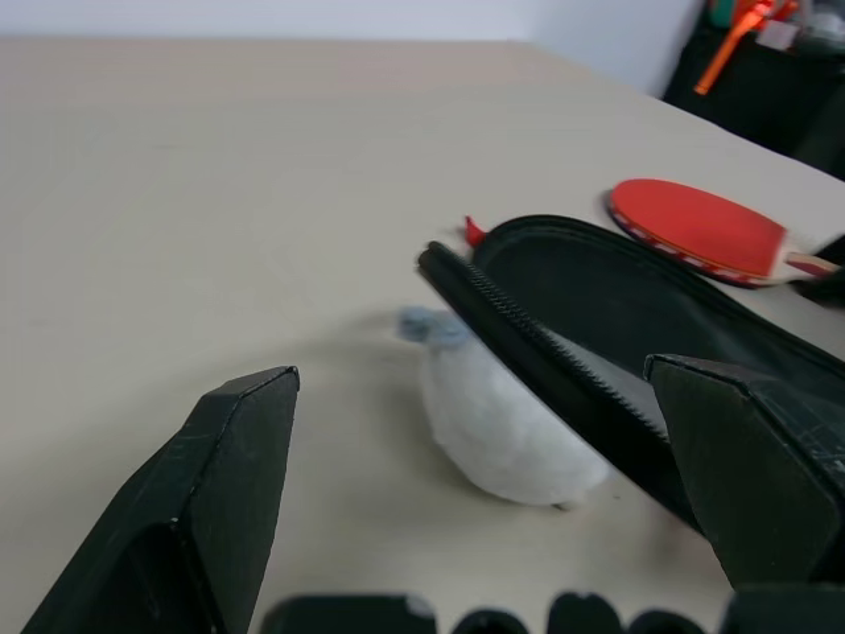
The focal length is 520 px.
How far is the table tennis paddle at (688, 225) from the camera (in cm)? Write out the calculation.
Physical size ~ 15.7 cm
Edge pixels: (609, 194), (812, 275)
Size in pixels = sqrt((812 - 609)**2 + (275 - 194)**2) = 219 px
Depth = focal length * physical size / size in pixels = 520 * 15.7 / 219 = 37.3 cm
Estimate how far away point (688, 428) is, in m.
0.090
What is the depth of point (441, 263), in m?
0.141
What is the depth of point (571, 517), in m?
0.198
